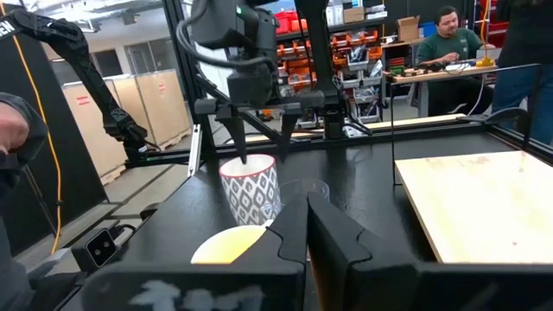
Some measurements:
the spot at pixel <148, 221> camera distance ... 480 millimetres
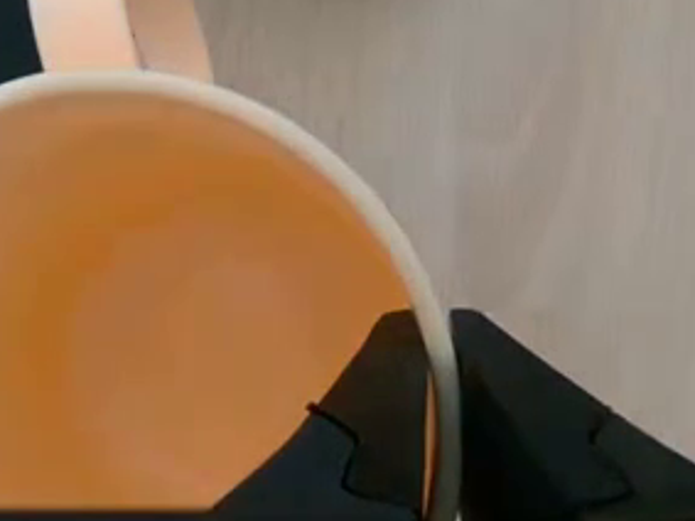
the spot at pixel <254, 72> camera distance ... 207 millimetres
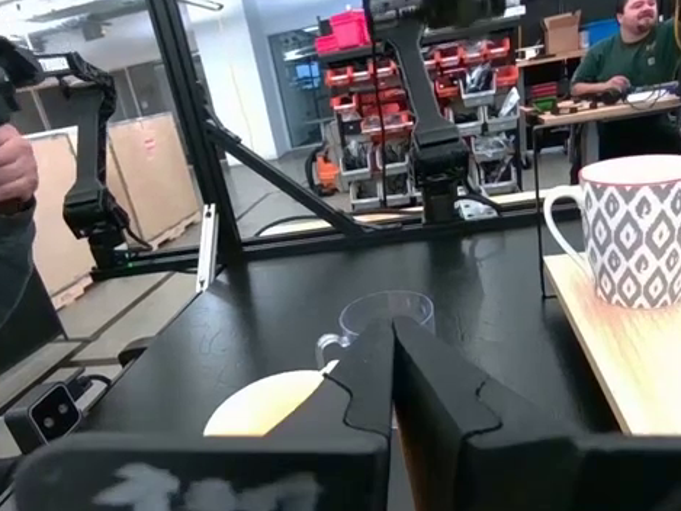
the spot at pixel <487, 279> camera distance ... 514 millimetres
